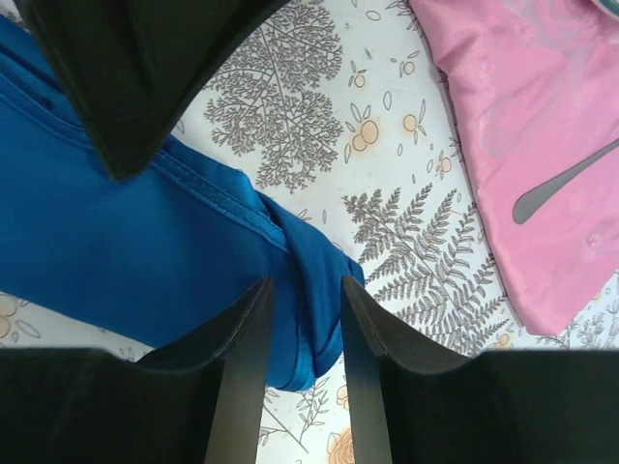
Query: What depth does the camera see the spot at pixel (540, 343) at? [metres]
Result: 0.283m.
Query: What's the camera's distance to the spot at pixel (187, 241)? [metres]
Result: 0.160m.
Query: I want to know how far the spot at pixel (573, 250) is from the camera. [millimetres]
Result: 255mm.
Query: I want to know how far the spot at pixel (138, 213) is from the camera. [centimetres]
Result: 15.1cm.
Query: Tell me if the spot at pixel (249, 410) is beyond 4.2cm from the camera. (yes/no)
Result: Yes.
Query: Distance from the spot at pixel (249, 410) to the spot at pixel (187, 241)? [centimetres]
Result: 8.8cm.
